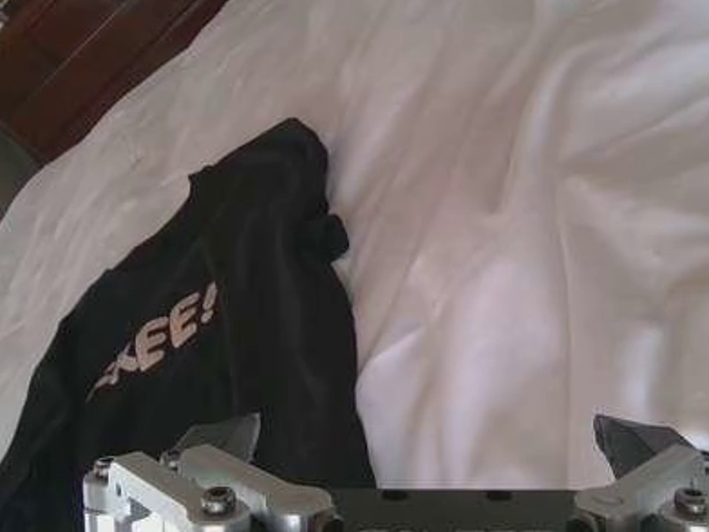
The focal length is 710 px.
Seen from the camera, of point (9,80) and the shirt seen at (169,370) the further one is point (9,80).
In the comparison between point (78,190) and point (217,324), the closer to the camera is point (217,324).
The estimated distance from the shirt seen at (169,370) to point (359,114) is 0.302 metres.
